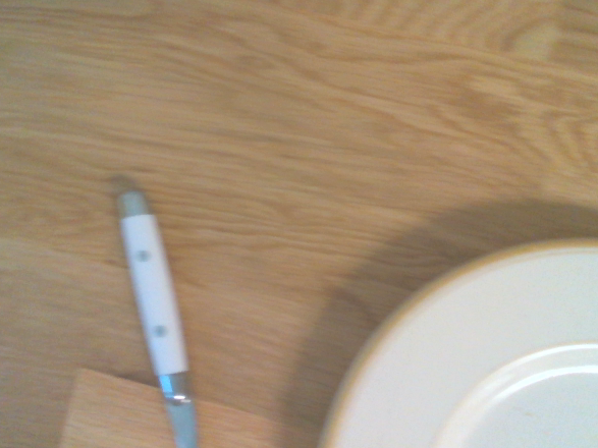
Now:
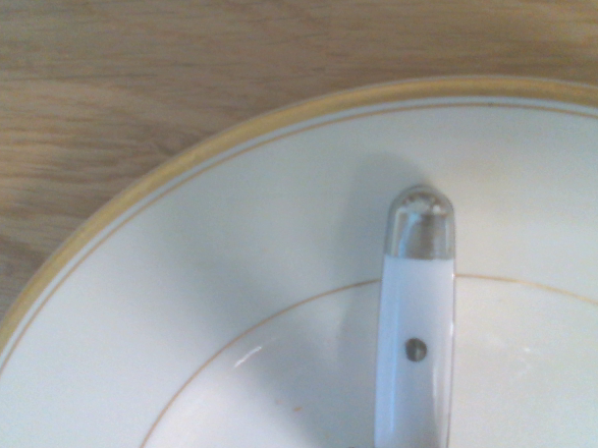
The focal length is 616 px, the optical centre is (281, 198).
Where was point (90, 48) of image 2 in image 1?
[409, 194]
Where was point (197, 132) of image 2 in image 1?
[464, 247]
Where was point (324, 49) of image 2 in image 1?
[539, 215]
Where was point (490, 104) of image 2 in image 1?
out of view
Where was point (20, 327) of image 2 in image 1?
[382, 336]
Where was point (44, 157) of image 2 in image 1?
[374, 248]
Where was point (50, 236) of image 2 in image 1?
[371, 293]
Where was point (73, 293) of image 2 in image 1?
[414, 321]
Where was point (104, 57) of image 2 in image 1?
[416, 200]
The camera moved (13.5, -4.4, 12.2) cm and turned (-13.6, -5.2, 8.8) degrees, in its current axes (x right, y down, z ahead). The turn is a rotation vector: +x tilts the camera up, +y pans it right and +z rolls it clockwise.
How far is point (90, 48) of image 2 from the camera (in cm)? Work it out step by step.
Match in image 1: (409, 194)
Lens distortion: small
Without the rotation = (409, 194) rotated by (13.6, 5.2, -8.8) degrees = (460, 18)
Disparity in x = 460 - 90 = 370 px
Pixels from centre = 460 - 281 = 179 px
Depth = (focal length × move right - pixels from centre × move ahead) / disparity = (616 × 13.5 - 179 × 12.2) / 370 = (8316 - 2183.8) / 370 = 6132.2 / 370 = 16.6 cm
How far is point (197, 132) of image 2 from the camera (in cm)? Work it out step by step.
Match in image 1: (464, 247)
Lens distortion: small
Without the rotation = (464, 247) rotated by (13.6, 5.2, -8.8) degrees = (524, 65)
Disparity in x = 524 - 197 = 327 px
Pixels from centre = 524 - 281 = 243 px
Depth = (focal length × move right - pixels from centre × move ahead) / disparity = (616 × 13.5 - 243 × 12.2) / 327 = (8316 - 2964.6) / 327 = 5351.4 / 327 = 16.4 cm
